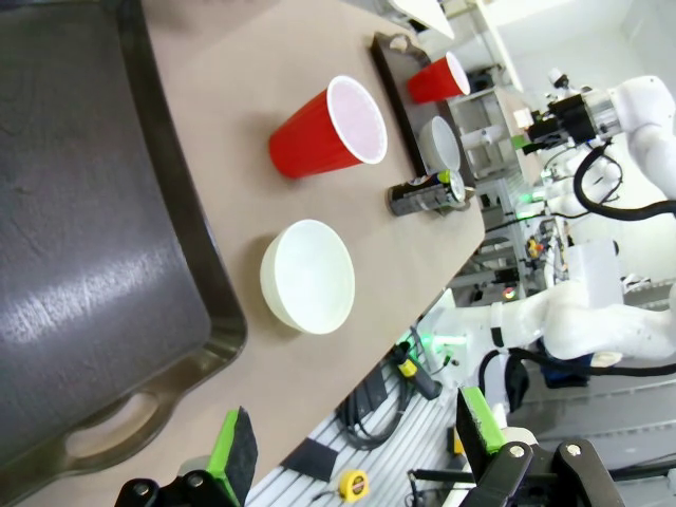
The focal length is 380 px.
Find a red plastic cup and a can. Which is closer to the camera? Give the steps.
Red plastic cup: pixel (336, 131), depth ≈ 34.0 cm
Can: pixel (437, 190), depth ≈ 53.6 cm
Compare the depths: 34.0 < 53.6
Answer: red plastic cup
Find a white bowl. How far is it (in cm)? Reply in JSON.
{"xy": [306, 268], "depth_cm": 37.8}
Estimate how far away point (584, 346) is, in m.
0.68
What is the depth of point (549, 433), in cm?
302.0
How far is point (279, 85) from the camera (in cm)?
44.5
